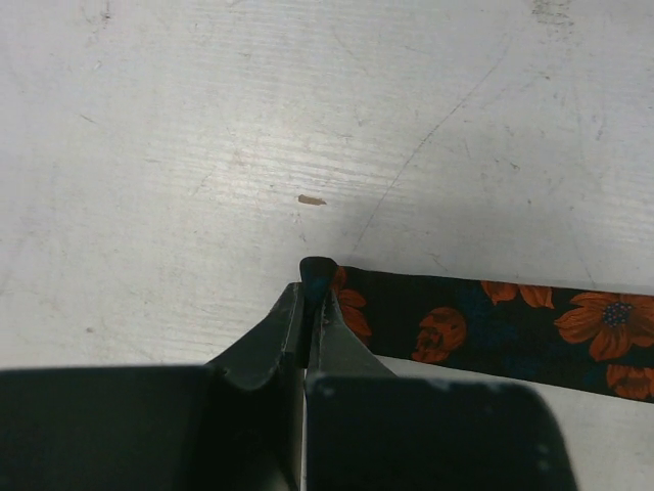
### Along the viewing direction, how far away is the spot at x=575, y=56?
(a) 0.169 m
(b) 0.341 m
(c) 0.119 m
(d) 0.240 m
a

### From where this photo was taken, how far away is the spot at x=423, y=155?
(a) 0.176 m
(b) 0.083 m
a

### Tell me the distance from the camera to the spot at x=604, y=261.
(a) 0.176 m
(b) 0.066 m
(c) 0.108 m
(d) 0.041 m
a

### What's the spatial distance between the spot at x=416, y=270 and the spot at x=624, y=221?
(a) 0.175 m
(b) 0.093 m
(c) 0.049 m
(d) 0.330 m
b

